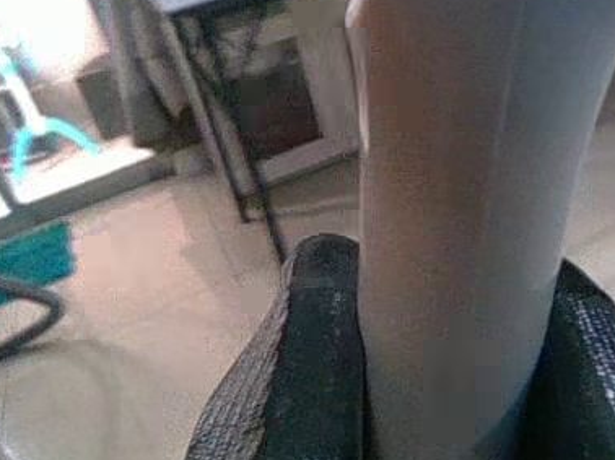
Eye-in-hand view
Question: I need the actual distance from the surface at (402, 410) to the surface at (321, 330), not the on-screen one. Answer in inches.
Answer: Close to 0.5 inches.

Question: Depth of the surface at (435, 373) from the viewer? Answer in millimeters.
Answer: 63 millimeters.

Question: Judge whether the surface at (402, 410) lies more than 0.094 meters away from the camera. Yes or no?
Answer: no

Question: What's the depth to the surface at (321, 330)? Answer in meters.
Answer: 0.065 meters or so.

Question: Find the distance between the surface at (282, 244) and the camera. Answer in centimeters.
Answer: Somewhere near 105.8 centimeters.

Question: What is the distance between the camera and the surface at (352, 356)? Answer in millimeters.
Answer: About 63 millimeters.

